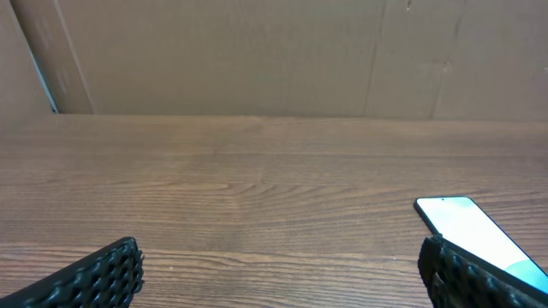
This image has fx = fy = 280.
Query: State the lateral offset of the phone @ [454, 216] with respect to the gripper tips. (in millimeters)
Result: Right: 216 millimeters
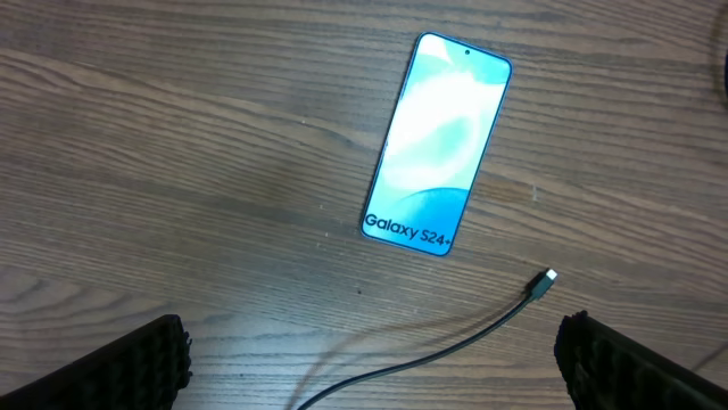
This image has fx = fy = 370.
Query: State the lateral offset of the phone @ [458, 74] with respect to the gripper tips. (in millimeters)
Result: Right: 69 millimeters
